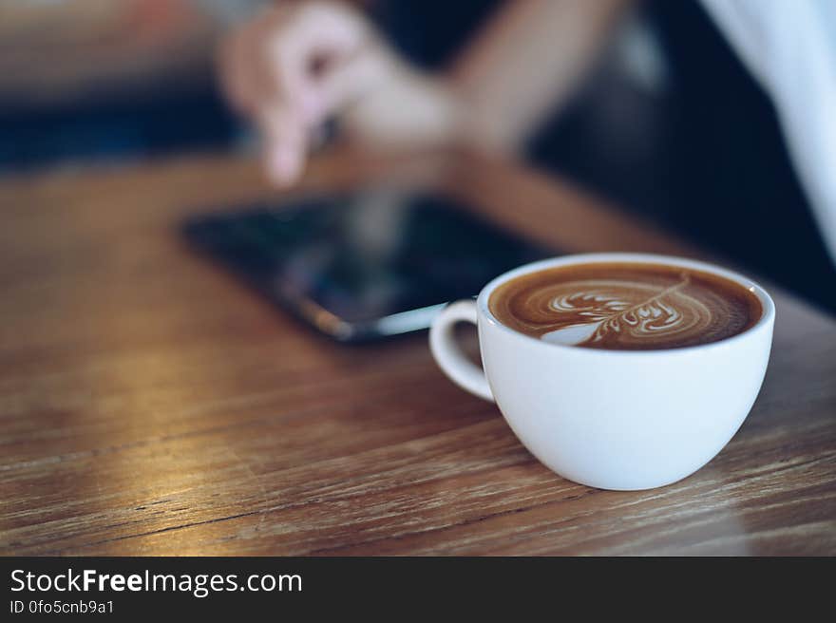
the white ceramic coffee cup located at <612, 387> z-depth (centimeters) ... 43.0
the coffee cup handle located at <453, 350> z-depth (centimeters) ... 51.0
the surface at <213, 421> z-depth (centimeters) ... 52.4
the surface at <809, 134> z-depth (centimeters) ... 62.9
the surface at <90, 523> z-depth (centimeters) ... 45.5
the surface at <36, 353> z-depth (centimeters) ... 59.3
